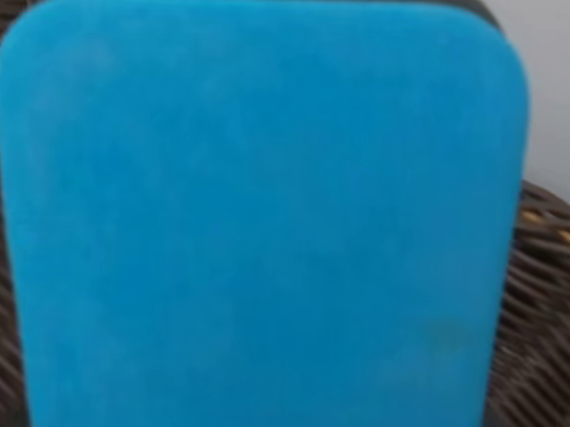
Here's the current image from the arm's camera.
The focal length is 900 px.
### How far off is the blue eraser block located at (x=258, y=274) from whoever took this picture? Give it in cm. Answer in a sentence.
It's 8.6 centimeters away.

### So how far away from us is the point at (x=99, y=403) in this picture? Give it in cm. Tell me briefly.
Depth: 9.2 centimeters.

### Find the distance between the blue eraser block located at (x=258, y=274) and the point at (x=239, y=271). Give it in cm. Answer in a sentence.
They're about 0.2 centimeters apart.

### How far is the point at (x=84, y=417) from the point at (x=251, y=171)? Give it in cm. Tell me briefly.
Roughly 3.2 centimeters.

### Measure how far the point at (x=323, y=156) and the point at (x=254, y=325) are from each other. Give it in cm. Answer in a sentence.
My estimate is 1.9 centimeters.

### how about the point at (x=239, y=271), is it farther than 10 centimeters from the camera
No.

